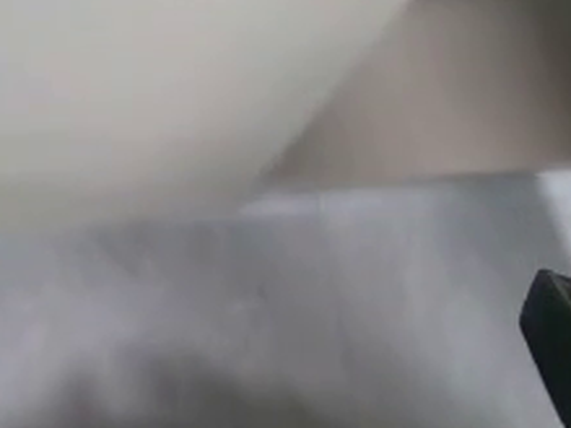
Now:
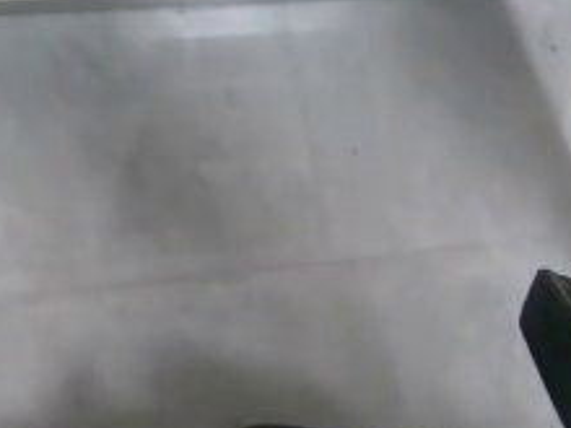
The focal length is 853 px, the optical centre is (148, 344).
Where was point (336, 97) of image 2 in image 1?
[369, 290]
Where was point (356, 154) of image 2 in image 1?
[389, 350]
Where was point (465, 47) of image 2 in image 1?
[500, 235]
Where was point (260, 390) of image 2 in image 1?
out of view
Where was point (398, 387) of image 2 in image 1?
out of view
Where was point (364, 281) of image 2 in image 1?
out of view
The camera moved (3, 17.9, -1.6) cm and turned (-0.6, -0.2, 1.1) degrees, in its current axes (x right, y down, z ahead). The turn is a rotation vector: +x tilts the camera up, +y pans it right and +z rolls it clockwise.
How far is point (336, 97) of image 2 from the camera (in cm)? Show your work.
In image 1: (369, 290)
Lens distortion: small
Corrected for the turn = (369, 290) rotated by (0.6, 0.2, -1.1) degrees = (371, 277)
Parallax in y = 277 - 97 = 180 px
Pixels from centre = 277 - 344 = -67 px
Depth = (focal length * move down - pixels from centre * move ahead) / parallax = (853 * 17.9 - (-67) * (-1.6)) / 180 = (15268.7 - 107.2) / 180 = 15161.5 / 180 = 84.2 cm
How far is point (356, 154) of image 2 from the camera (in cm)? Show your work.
In image 1: (389, 350)
Lens distortion: small
Corrected for the turn = (389, 350) rotated by (0.6, 0.2, -1.1) degrees = (392, 336)
Parallax in y = 336 - 154 = 182 px
Pixels from centre = 336 - 344 = -8 px
Depth = (focal length * move down - pixels from centre * move ahead) / parallax = (853 * 17.9 - (-8) * (-1.6)) / 182 = (15268.7 - 12.8) / 182 = 15255.9 / 182 = 83.8 cm
